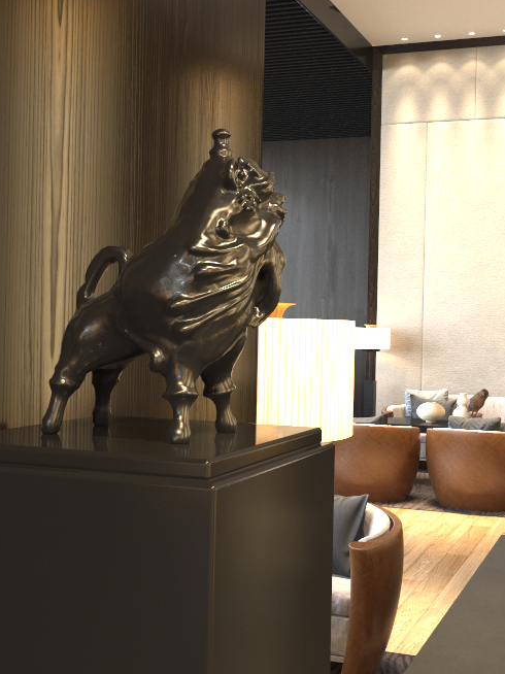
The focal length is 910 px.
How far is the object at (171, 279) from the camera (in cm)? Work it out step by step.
Endpoints: (227, 131), (43, 432)
True span ≈ 27.7 cm
Apparent span = √((227 - 43)² + (432 - 131)²) = 353 px
Distance = focal length × true span / apparent span = 910 × 27.7 / 353 = 71.4 cm
